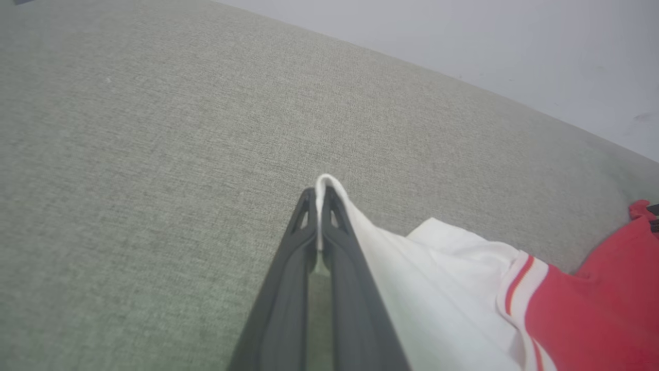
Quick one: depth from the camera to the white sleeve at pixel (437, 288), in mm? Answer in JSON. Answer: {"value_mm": 135}
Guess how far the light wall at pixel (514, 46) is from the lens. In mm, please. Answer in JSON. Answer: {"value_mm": 500}
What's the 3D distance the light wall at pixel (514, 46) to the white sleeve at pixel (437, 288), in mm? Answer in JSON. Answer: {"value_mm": 591}
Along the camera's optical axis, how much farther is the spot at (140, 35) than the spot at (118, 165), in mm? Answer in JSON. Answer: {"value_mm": 86}
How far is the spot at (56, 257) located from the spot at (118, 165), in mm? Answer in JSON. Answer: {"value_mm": 51}
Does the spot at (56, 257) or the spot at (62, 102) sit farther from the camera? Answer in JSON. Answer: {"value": "spot at (62, 102)"}
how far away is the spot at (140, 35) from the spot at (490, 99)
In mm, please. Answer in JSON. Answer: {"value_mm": 400}
